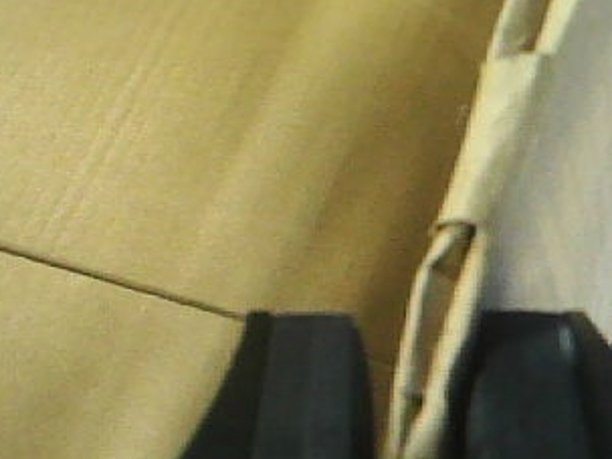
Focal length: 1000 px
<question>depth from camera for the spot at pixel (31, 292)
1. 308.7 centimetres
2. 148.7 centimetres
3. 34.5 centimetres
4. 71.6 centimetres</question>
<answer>3. 34.5 centimetres</answer>
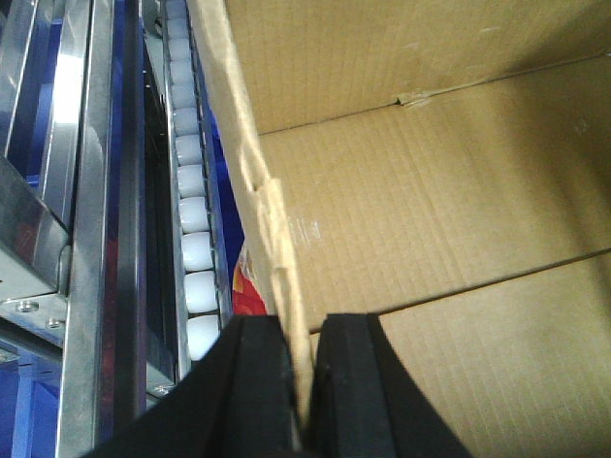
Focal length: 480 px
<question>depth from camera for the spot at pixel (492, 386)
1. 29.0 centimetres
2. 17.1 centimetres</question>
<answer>1. 29.0 centimetres</answer>
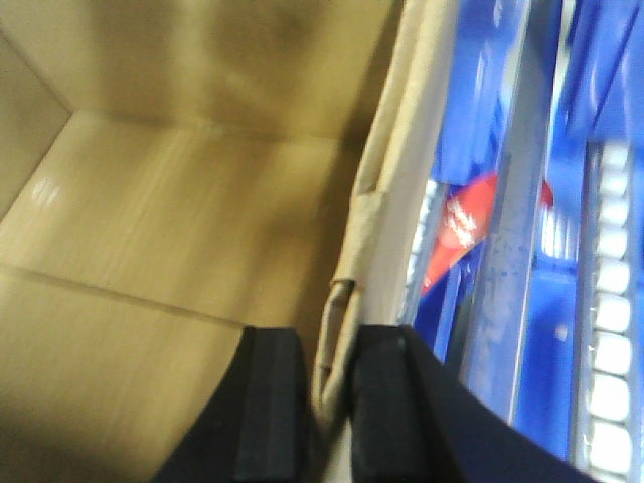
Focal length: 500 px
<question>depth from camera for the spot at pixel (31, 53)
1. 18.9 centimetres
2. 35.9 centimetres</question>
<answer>2. 35.9 centimetres</answer>
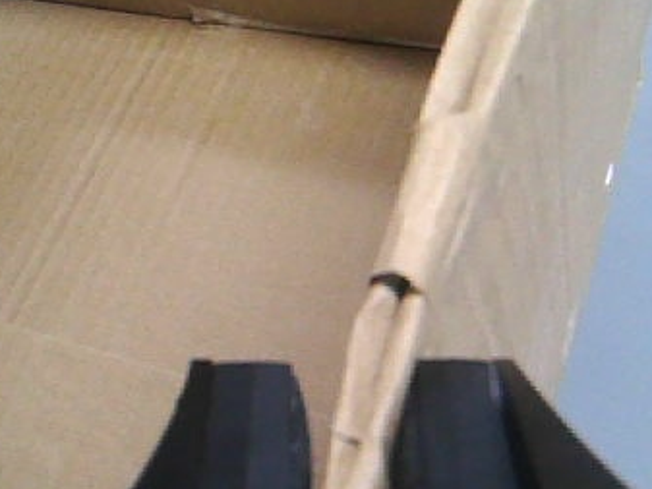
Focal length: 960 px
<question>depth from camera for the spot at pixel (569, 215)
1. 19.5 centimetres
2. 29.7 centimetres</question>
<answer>1. 19.5 centimetres</answer>
